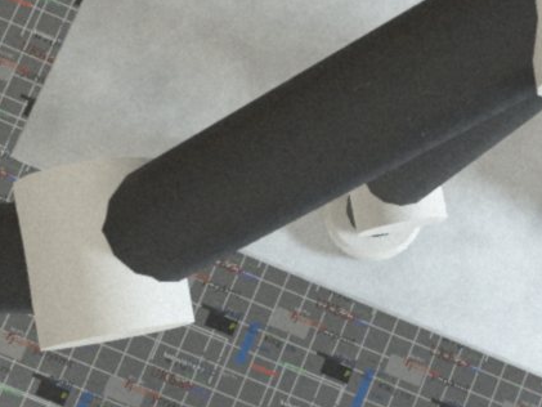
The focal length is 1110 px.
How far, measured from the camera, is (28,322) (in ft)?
6.01

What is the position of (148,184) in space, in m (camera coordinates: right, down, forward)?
(-0.048, -0.007, 0.445)

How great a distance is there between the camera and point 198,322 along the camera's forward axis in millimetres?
1828

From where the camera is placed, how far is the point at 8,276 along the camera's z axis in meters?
0.48

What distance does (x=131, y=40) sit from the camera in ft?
3.28

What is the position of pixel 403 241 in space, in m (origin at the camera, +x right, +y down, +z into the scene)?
(0.112, 0.032, 0.937)

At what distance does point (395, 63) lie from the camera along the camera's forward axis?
39.1 cm

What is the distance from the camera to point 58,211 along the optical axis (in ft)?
1.50

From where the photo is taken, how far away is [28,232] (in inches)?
18.36

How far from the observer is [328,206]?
0.94 metres

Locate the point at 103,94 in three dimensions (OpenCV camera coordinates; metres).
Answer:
(-0.145, -0.094, 0.994)

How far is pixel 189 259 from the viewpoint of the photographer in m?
0.45
